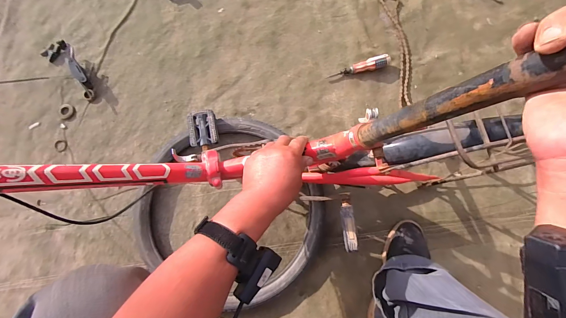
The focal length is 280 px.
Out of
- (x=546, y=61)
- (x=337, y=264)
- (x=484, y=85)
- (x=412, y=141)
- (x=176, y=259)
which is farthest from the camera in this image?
(x=337, y=264)

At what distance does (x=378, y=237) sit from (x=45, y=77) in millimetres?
978

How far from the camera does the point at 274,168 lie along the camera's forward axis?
0.381 m

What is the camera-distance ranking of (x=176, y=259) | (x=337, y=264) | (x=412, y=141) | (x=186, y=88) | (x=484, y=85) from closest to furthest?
(x=484, y=85) → (x=176, y=259) → (x=412, y=141) → (x=337, y=264) → (x=186, y=88)

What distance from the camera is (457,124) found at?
488 mm

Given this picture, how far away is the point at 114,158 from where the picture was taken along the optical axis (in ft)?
2.389

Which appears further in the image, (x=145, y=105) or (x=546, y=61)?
(x=145, y=105)

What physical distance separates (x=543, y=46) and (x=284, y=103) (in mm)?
630

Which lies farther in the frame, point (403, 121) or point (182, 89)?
point (182, 89)

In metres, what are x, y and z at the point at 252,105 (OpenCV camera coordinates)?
(-0.086, -0.150, 0.774)

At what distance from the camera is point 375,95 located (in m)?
0.790

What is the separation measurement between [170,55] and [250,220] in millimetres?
644

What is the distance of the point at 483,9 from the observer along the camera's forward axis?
82.5 centimetres

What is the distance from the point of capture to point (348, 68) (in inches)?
30.94

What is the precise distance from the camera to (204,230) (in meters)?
0.327

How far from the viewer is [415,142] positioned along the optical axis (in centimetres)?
50.1

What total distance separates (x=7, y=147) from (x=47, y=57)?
0.829 feet

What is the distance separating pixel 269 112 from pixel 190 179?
0.346 meters

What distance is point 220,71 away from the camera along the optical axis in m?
0.793

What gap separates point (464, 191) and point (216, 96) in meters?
0.711

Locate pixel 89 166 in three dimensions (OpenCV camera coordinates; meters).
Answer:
(-0.271, 0.010, 0.391)

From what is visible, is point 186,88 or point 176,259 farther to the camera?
point 186,88

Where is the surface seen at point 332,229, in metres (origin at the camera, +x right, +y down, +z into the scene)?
(0.127, 0.180, 0.711)
